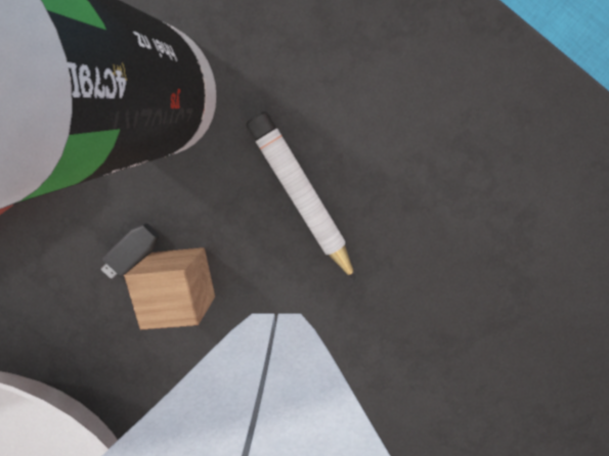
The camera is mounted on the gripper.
**Question:** Range to the marker at (299, 189)? Report lengths in inches. Answer in a sentence.
**Answer:** The image puts the marker at (299, 189) at a depth of 7.0 in.

**Question:** Give me the direct distance from the surface at (187, 131) to the surface at (36, 221). Report lengths in inches. Answer in a sentence.
**Answer:** The direct distance between the surface at (187, 131) and the surface at (36, 221) works out to 4.5 in.

**Question:** camera to the cube at (171, 288) distance pls
Report lengths in inches. Tell me briefly.
**Answer:** The cube at (171, 288) is at a depth of 7.0 in.

**Question:** Does the bottle at (80, 88) sit beyond the 1 in mark from the camera? (Y/N)
**Answer:** Y

**Question:** what is distance of the plug at (130, 251) to the camera
Report lengths in inches. Answer in a sentence.
**Answer:** The distance between the lens and the plug at (130, 251) is 7.8 in.

**Question:** Compared with the surface at (187, 131), is the surface at (147, 380) closer to the camera? (Y/N)
**Answer:** N

**Question:** Given the surface at (365, 93) and the surface at (36, 221), return the one farther from the camera. Answer in a sentence.
**Answer:** Between the surface at (365, 93) and the surface at (36, 221), the one lying at greater depth is the surface at (36, 221).

